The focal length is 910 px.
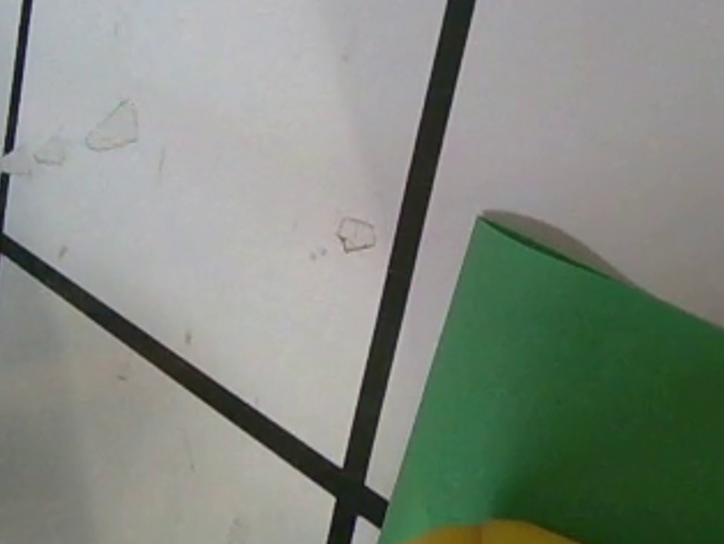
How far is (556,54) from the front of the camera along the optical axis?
89mm

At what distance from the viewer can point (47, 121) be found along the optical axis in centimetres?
16.3

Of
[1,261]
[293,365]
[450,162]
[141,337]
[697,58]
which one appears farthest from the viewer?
[1,261]

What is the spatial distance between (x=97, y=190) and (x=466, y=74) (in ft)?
0.25

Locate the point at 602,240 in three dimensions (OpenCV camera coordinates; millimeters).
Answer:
(23, -3, 86)

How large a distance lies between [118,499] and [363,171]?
7.5 centimetres

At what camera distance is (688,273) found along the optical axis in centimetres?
8.0

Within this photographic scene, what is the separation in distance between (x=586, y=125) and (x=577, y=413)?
28 millimetres

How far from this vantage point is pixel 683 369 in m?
0.08

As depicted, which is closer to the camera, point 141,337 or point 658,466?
point 658,466

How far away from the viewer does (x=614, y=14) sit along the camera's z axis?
8.4cm

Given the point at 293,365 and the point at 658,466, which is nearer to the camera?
the point at 658,466

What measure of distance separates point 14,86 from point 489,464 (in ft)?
0.40

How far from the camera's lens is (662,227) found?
0.08 meters

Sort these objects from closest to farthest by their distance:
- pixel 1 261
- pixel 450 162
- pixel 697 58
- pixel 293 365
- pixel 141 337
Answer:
pixel 697 58 < pixel 450 162 < pixel 293 365 < pixel 141 337 < pixel 1 261

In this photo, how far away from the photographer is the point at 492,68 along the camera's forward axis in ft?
0.31

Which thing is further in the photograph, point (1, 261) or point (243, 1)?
point (1, 261)

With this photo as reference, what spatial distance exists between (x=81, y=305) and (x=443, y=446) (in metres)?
0.08

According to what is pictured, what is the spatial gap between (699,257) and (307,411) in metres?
0.06

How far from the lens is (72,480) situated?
0.531ft

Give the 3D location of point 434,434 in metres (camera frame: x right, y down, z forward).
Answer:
(0.008, 0.018, 0.101)

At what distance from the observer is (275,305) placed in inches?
4.78

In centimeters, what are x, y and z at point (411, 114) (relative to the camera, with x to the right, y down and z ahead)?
(0.6, -1.8, 10.3)
